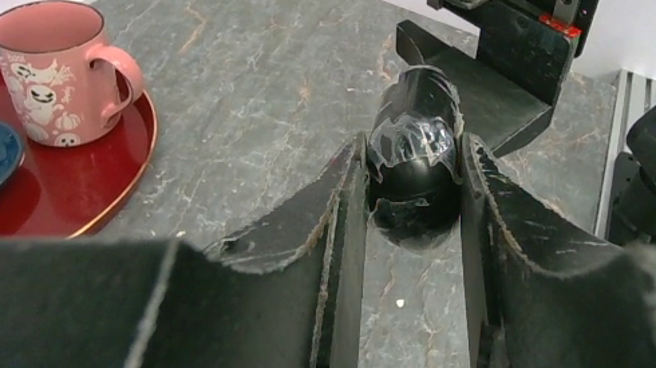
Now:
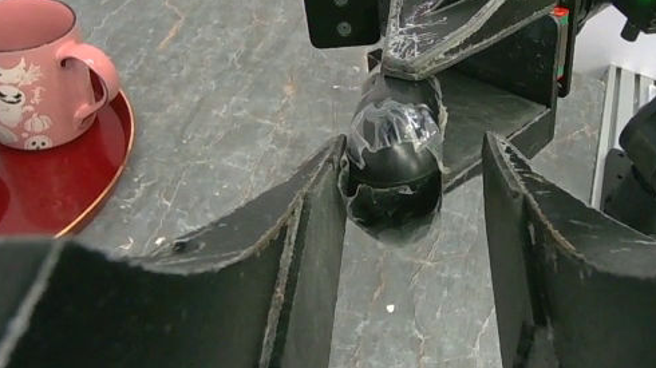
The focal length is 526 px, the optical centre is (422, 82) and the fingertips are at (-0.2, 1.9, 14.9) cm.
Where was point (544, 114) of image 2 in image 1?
[545, 111]
